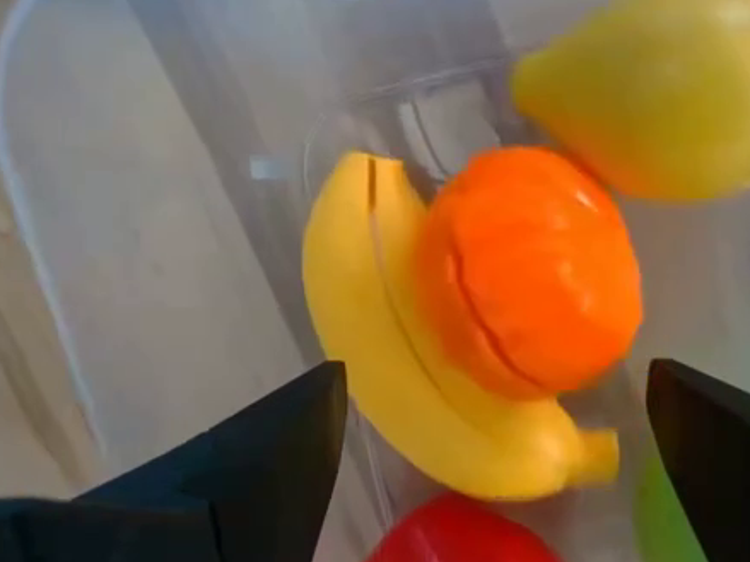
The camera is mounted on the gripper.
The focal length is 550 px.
- If we cropped this photo down to only its right half, would the banana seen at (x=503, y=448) still be in it?
= yes
- Suppose two grippers wait at opposite side edges of the image. Which one, left or right, has the shorter reach to the banana?
= right
- To drag the orange seen at (x=527, y=263) toward the middle of the image, which side of it do you hold, right or left?
= left
